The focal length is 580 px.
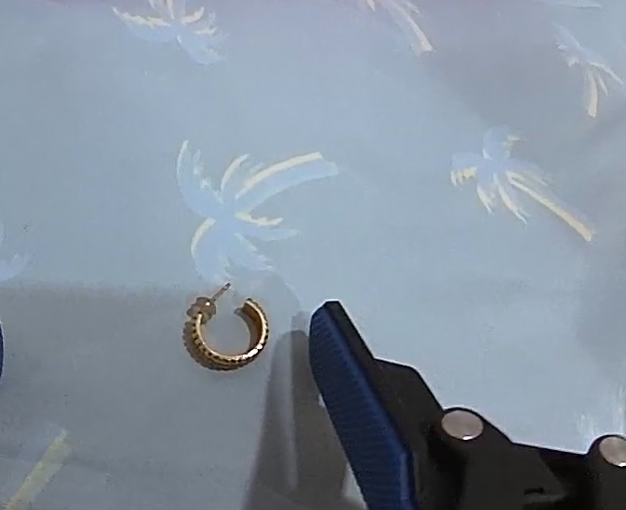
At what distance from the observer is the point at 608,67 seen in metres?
0.235

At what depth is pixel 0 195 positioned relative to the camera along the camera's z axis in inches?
5.24

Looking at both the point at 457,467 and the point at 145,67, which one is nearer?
the point at 457,467

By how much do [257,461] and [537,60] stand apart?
0.193m

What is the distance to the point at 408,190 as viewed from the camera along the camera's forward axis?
0.548 feet

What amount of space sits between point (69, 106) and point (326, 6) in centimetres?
10.8

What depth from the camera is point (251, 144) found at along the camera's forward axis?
0.532 feet

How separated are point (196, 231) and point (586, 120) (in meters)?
0.161

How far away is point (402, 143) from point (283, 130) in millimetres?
38

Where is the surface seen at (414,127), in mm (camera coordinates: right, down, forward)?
(34, -39, 182)

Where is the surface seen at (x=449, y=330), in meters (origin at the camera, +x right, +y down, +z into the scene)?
(0.036, 0.020, 0.146)

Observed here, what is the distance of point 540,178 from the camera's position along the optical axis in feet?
0.605

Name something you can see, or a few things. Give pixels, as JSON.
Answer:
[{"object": "gold hoop earring", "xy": [227, 337]}]

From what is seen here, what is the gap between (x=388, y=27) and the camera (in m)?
0.208

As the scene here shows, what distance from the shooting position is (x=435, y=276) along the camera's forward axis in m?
0.154

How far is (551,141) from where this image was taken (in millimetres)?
196

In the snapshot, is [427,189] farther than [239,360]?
Yes

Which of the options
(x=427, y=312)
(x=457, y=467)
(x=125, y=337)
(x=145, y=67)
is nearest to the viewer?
(x=457, y=467)
